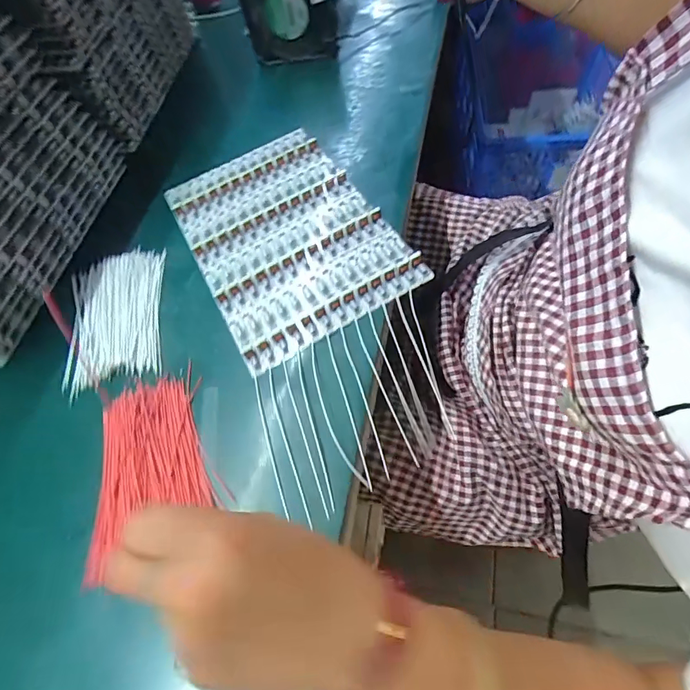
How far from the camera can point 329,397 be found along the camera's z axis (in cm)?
36.4

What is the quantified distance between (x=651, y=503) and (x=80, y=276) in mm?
535

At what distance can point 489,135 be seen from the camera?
1.55 m

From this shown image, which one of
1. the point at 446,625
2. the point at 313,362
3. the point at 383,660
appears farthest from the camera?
the point at 313,362

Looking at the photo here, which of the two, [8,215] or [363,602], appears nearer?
[363,602]

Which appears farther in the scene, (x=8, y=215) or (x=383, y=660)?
(x=8, y=215)

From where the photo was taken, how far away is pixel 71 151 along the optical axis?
46.3 cm

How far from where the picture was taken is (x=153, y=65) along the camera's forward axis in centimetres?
58.9

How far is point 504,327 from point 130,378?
0.36 meters

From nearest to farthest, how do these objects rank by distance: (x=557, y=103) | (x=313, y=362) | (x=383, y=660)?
(x=383, y=660), (x=313, y=362), (x=557, y=103)

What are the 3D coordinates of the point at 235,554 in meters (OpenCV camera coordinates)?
(-0.044, 0.084, 0.169)

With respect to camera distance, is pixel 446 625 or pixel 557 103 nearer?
pixel 446 625

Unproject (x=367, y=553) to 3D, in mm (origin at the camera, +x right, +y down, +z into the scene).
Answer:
(18, 172, 348)

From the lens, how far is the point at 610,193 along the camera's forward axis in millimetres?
227

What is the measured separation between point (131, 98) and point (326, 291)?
15.91 inches

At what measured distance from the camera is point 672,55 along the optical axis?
0.21 meters

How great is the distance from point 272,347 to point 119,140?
14.86 inches

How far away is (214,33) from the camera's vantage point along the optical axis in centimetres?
69.1

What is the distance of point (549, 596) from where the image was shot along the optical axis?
819 mm

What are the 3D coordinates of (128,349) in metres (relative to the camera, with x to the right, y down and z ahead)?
(-0.207, 0.005, 0.404)

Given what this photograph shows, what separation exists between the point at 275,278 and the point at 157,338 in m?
0.13

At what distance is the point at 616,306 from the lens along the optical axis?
0.720ft

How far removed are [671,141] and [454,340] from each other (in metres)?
0.28
